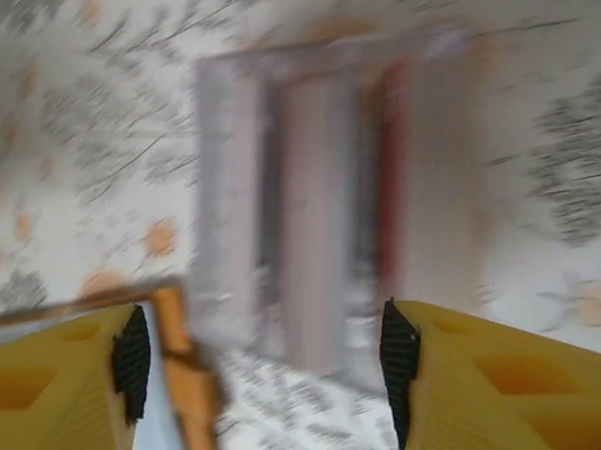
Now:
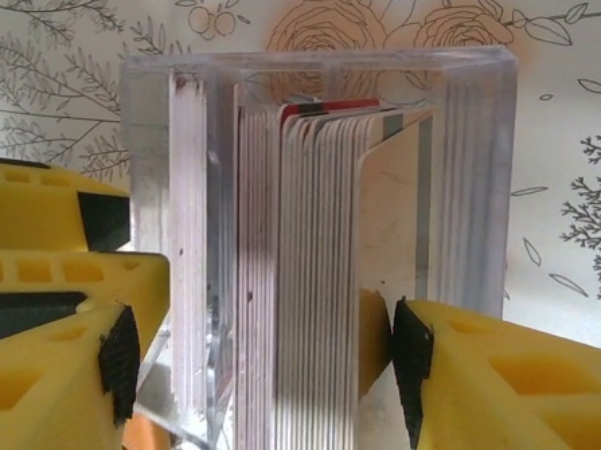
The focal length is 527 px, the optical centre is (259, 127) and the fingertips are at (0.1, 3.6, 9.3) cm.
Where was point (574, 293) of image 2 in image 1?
[540, 238]
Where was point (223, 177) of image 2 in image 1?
[269, 140]
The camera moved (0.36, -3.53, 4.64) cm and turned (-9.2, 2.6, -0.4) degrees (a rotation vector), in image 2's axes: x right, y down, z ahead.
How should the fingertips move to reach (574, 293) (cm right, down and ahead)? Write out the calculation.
Match in image 1: (540, 238)
Lens distortion: small
Corrected for the turn = (540, 238) rotated by (9.2, -2.6, 0.4) degrees = (504, 152)
Parallax in y = 152 - 293 = -141 px
Pixels from centre = 152 - 127 = 25 px
Depth = (focal length * move down - pixels from centre * move ahead) / parallax = (527 * (-3.53) - 25 * 4.64) / (-141) = (-1860.31 - 116) / (-141) = -1976.31 / (-141) = 14.0 cm
Right of the camera ~ 8.5 cm
Down from the camera ~ 4.5 cm
Offset = (right, down, depth) - fingertips = (8.5, 4.5, 14.0) - (0.1, 3.6, 9.3) = (8.4, 0.9, 4.7) cm
Is that point where the fingertips would close? no
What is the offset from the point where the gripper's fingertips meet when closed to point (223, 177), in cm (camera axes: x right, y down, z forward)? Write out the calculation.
Match in image 1: (269, 140)
Lens distortion: small
Corrected for the turn = (269, 140) rotated by (9.2, -2.6, 0.4) degrees = (245, 55)
Parallax in y = 55 - 177 = -122 px
Pixels from centre = 55 - 127 = -72 px
Depth = (focal length * move down - pixels from centre * move ahead) / parallax = (527 * (-3.53) - (-72) * 4.64) / (-122) = (-1860.31 - (-334.08)) / (-122) = -1526.23 / (-122) = 12.5 cm
Right of the camera = (x - centre x) * depth / focal length = (223 - 259) * 12.5 / 527 = -0.9 cm
Down from the camera = (y - centre y) * depth / focal length = (177 - 127) * 12.5 / 527 = 1.2 cm
Offset = (right, down, depth) - fingertips = (-0.9, 1.2, 12.5) - (0.1, 3.6, 9.3) = (-1.0, -2.4, 3.2) cm
Is that point where the fingertips would close? no
